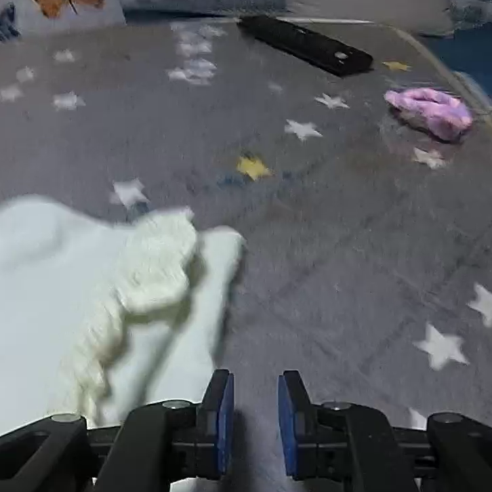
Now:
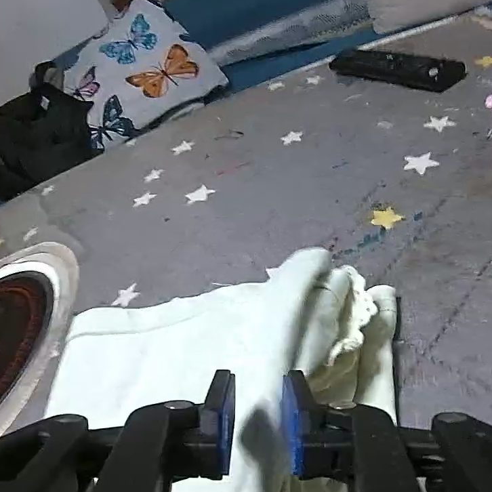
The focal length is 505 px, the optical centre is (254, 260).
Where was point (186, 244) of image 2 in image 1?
[38, 142]
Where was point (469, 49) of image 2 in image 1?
[381, 50]
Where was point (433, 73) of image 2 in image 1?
[339, 56]
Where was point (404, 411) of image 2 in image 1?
[232, 357]
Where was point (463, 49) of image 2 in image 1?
[375, 47]
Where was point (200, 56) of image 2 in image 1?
out of view
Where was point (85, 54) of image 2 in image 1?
out of view
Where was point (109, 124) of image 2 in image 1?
out of view
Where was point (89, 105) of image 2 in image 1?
out of view
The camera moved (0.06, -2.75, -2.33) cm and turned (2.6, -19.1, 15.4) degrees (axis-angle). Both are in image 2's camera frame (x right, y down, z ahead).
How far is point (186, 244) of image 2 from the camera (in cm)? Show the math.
Match in image 1: (38, 142)
Lens distortion: too large to triangulate
Depth by eye ≈ 39.3 cm
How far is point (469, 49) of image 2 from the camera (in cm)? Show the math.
Match in image 1: (381, 50)
Lens distortion: too large to triangulate
Depth by eye ≈ 45.1 cm
